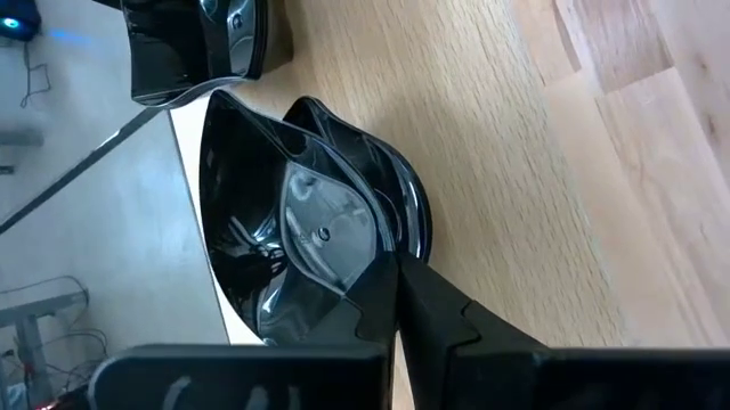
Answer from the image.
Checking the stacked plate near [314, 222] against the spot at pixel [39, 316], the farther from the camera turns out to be the spot at pixel [39, 316].
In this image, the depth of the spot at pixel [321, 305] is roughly 5 inches.
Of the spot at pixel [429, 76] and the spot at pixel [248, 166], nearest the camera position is the spot at pixel [248, 166].
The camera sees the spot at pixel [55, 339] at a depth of 96 inches.
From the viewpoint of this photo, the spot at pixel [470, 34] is 11 inches away.
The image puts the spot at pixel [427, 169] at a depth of 12 inches.
